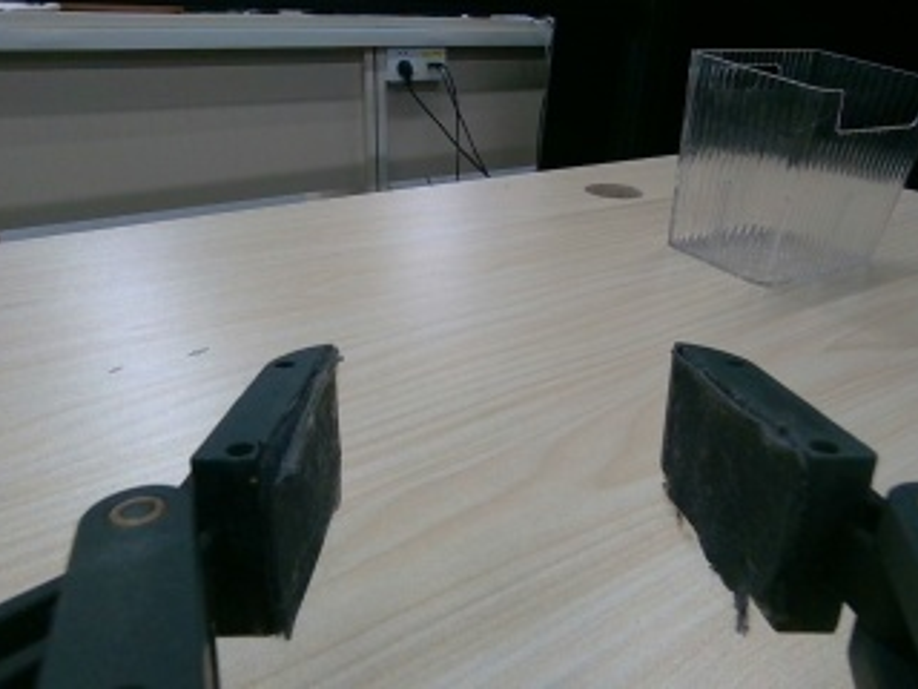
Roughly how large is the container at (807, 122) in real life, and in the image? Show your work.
True size ≈ 12.3 cm
Edges: (682, 153), (904, 181)
Apparent size = √((904 − 682)² + (181 − 153)²) = 224 px
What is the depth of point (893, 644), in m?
0.063
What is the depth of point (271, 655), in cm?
14.6
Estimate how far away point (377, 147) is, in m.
1.651
